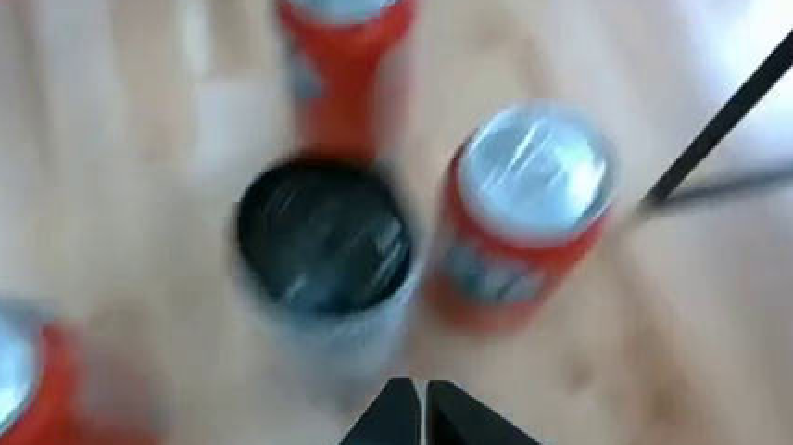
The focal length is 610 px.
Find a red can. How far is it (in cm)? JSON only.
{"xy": [530, 175], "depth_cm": 21.9}
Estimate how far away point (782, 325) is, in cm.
33.0
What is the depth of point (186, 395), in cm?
31.4
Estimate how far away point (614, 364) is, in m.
0.32
